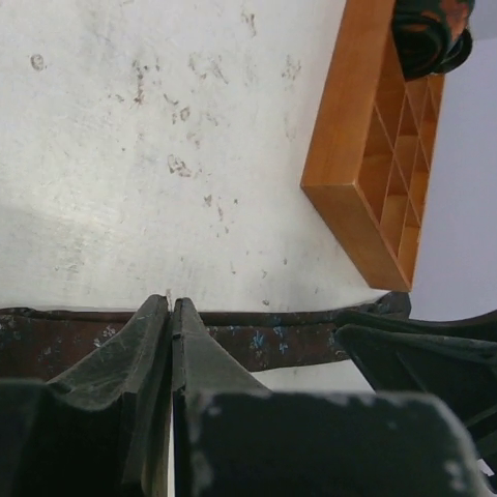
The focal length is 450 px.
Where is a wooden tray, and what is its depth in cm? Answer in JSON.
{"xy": [358, 142], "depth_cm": 37.9}
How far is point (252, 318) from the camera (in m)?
0.330
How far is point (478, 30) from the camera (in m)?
0.793
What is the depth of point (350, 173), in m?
0.372
